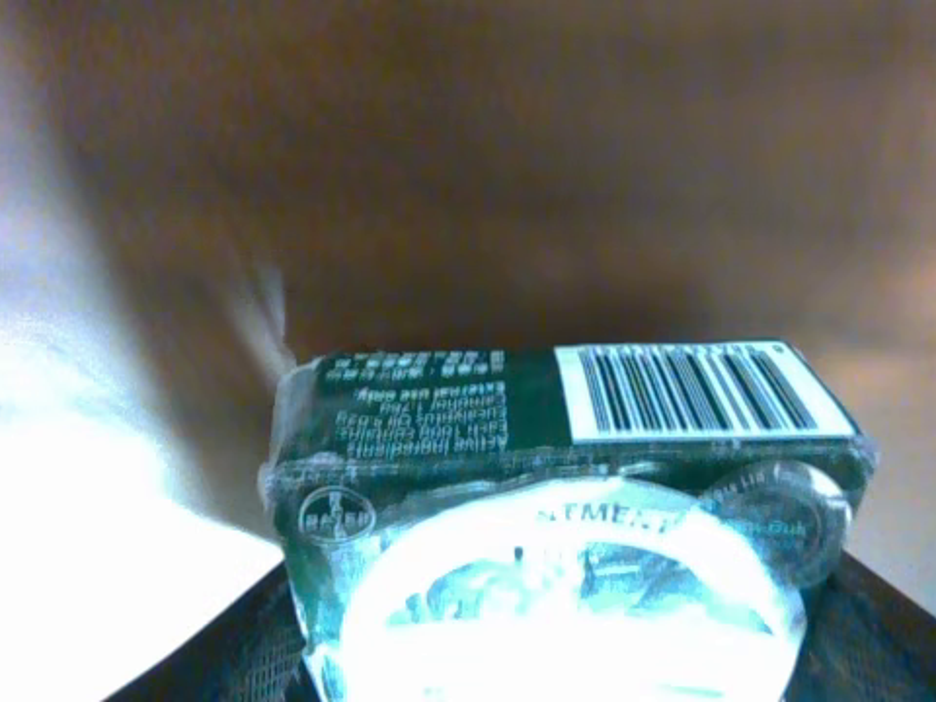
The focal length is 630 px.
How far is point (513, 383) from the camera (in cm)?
6.8
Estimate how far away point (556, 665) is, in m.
0.070
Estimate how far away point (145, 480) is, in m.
0.085
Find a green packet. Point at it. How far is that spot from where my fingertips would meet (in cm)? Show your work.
Where the fingertips would meet: pixel (539, 580), depth ≈ 9.5 cm
Green packet: pixel (560, 513), depth ≈ 6.2 cm
Ahead = object depth - fingertip depth = 6.2 - 9.5 = -3.3 cm
Right of the fingertips ≈ 0.2 cm
Down from the fingertips ≈ -1.9 cm
Distance = sqrt(ahead^2 + right^2 + down^2) = sqrt((-3.3)^2 + 0.2^2 + (-1.9)^2) = 3.8 cm
